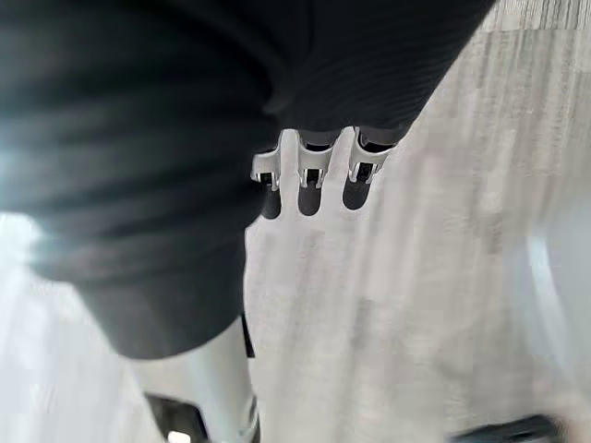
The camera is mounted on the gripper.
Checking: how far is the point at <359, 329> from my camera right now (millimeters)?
587 millimeters
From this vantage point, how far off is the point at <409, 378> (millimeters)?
537 millimeters
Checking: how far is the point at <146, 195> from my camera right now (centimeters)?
4.1 centimeters
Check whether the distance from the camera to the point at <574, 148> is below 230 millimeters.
No
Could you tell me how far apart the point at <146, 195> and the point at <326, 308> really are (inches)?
24.2 inches
